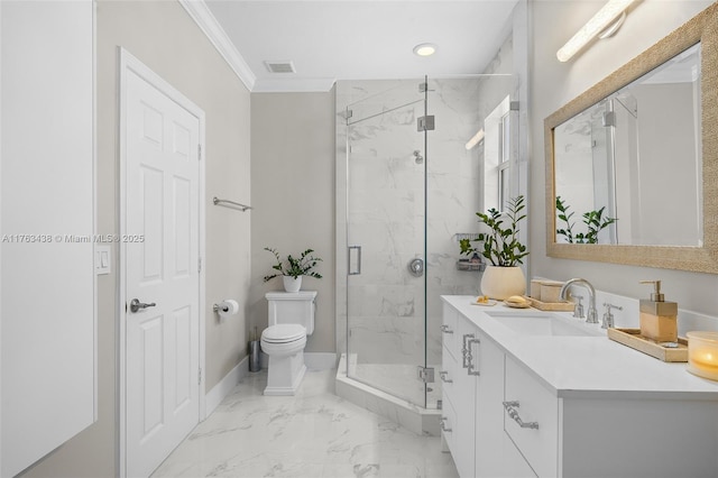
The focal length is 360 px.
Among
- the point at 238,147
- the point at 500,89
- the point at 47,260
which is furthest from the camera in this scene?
the point at 238,147

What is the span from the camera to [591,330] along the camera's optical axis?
1235 millimetres

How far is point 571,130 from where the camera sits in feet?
5.47

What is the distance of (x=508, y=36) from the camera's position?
2.46m

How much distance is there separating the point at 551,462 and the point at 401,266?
1.84 m

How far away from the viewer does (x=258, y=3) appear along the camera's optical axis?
2.24m

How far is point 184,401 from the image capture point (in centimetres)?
210

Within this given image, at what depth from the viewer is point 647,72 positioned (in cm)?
120

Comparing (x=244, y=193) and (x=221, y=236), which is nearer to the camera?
(x=221, y=236)

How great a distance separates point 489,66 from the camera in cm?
284

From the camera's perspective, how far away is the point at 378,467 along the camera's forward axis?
6.01 feet

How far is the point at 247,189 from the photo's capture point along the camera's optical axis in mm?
3262

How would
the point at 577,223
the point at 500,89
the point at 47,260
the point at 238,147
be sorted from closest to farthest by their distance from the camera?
the point at 47,260 → the point at 577,223 → the point at 500,89 → the point at 238,147

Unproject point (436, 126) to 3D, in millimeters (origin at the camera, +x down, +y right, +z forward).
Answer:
(-753, 521, 2389)

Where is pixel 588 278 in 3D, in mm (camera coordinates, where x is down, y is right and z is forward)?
(173, 995, 1552)

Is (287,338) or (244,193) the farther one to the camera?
(244,193)

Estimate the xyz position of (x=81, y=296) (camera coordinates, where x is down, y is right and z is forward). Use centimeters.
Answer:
(20, -98, 126)

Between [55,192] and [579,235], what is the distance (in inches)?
79.9

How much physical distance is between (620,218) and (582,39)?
2.63ft

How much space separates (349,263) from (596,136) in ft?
6.11

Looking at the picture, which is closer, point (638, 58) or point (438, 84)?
point (638, 58)

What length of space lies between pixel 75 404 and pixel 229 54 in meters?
2.47

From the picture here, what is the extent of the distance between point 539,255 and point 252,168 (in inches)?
99.1
